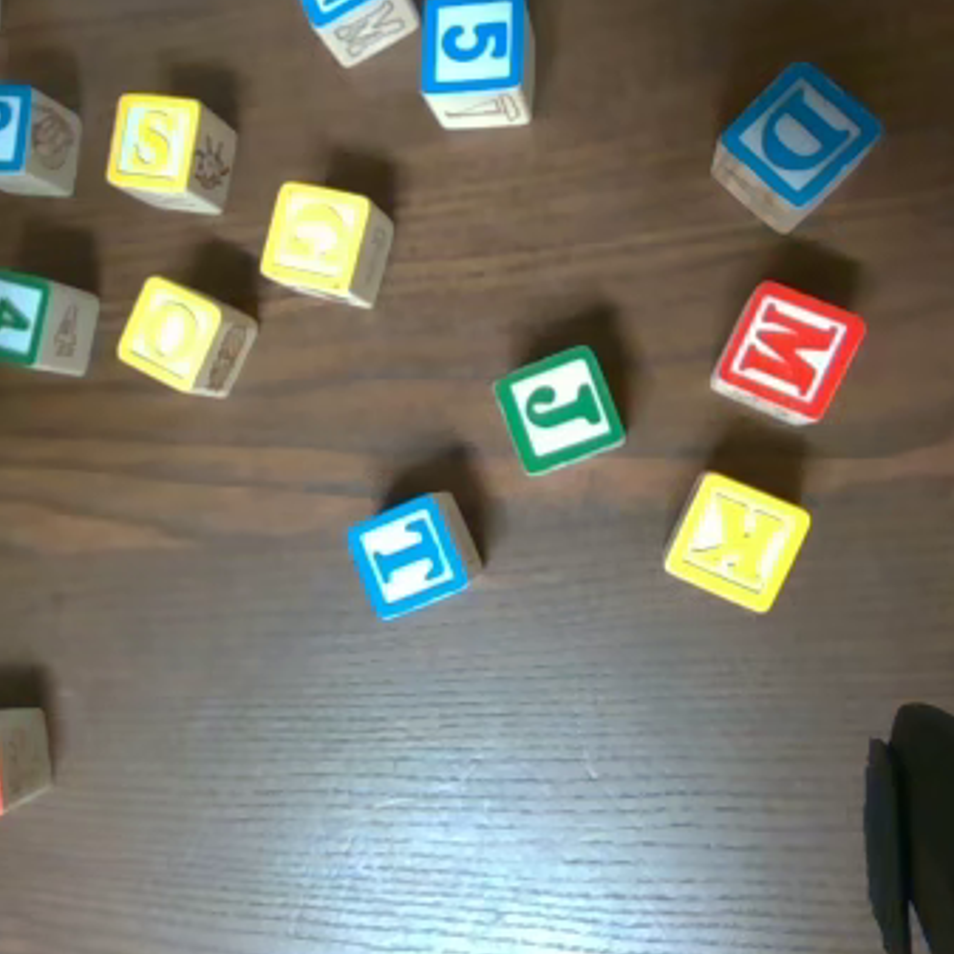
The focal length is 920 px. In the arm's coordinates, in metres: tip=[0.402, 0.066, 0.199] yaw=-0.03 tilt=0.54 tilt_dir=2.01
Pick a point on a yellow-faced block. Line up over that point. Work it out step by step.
Yellow-faced block: at (743, 527)
Where the gripper would land: (558, 614)
Error right in the image ≈ 0.053 m
Error up in the image ≈ 0.028 m
Image right, in the arm's axes = (cos(yaw), sin(yaw)) = (cos(-0.03), sin(-0.03)) = (1.000, -0.030)
Image up, in the arm's axes = (-sin(yaw), cos(yaw)) = (0.030, 1.000)
Move = error right · image right + error up · image up = 0.053 · (1.000, -0.030) + 0.028 · (0.030, 1.000) = (0.054, 0.026) m
Target = tip + move = (0.402, 0.066) + (0.054, 0.026) = (0.456, 0.092) m
Length of the move = √(0.054² + 0.026²) = 0.060 m
Lined up already (within 0.02 m)? 0.060 ≥ 0.02, so no
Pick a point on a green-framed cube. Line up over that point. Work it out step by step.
Green-framed cube: at (559, 411)
Where the gripper would land: (558, 614)
Error right in the image ≈ 0.003 m
Error up in the image ≈ 0.061 m
Image right, in the arm's axes = (cos(yaw), sin(yaw)) = (cos(-0.03), sin(-0.03)) = (1.000, -0.030)
Image up, in the arm's axes = (-sin(yaw), cos(yaw)) = (0.030, 1.000)
Move = error right · image right + error up · image up = 0.003 · (1.000, -0.030) + 0.061 · (0.030, 1.000) = (0.005, 0.061) m
Target = tip + move = (0.402, 0.066) + (0.005, 0.061) = (0.407, 0.127) m
Length of the move = √(0.005² + 0.061²) = 0.061 m
Lined up already (within 0.02 m)? 0.061 ≥ 0.02, so no
